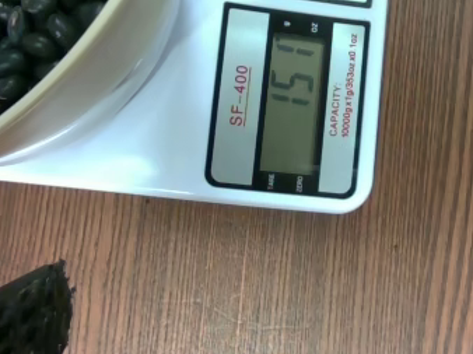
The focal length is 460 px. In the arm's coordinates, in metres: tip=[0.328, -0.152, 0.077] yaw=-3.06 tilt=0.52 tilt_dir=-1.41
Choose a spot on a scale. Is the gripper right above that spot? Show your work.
Scale: pixel (245, 126)
Going straight down, the gripper lands at: (299, 231)
Offset right in the picture ≈ -0.019 m
Offset up in the picture ≈ 0.041 m
Picture right, in the arm's axes = (cos(yaw), sin(yaw)) = (cos(-3.06), sin(-3.06)) = (-0.997, -0.082)
Picture up, in the arm's axes = (-sin(yaw), cos(yaw)) = (0.082, -0.997)
Move = offset right · picture right + offset up · picture up = -0.019 · (-0.997, -0.082) + 0.041 · (0.082, -0.997) = (0.022, -0.039) m
New position = tip + move = (0.328, -0.152) + (0.022, -0.039) = (0.350, -0.191) m
Length of the move = √(0.022² + (-0.039)²) = 0.045 m
Lined up (within 0.02 m)? 0.045 ≥ 0.02, so no
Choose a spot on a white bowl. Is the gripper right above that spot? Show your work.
White bowl: pixel (118, 49)
Going straight down, the gripper lands at: (299, 231)
Offset right in the picture ≈ -0.038 m
Offset up in the picture ≈ 0.052 m
Picture right, in the arm's axes = (cos(yaw), sin(yaw)) = (cos(-3.06), sin(-3.06)) = (-0.997, -0.082)
Picture up, in the arm's axes = (-sin(yaw), cos(yaw)) = (0.082, -0.997)
Move = offset right · picture right + offset up · picture up = -0.038 · (-0.997, -0.082) + 0.052 · (0.082, -0.997) = (0.042, -0.049) m
New position = tip + move = (0.328, -0.152) + (0.042, -0.049) = (0.370, -0.201) m
Length of the move = √(0.042² + (-0.049)²) = 0.065 m
Lined up (within 0.02 m)? 0.065 ≥ 0.02, so no
